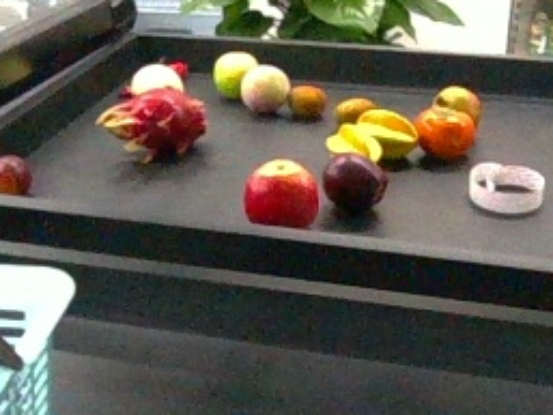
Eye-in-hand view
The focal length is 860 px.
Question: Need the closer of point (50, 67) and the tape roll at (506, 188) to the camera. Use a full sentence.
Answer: Looking at point (50, 67) and the tape roll at (506, 188), what sits nearer the lens is the tape roll at (506, 188).

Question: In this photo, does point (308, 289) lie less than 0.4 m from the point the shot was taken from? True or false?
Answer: False

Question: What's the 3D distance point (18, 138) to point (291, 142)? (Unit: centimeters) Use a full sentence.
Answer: The vector from point (18, 138) to point (291, 142) has a length of 38.8 cm.

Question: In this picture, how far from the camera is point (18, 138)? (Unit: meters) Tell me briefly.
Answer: Along the camera's viewing axis, point (18, 138) is 1.230 m out.

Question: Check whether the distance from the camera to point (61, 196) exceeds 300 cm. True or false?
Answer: False

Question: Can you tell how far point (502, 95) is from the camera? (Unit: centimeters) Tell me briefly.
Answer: Measured from the camera, point (502, 95) is 142.2 cm away.

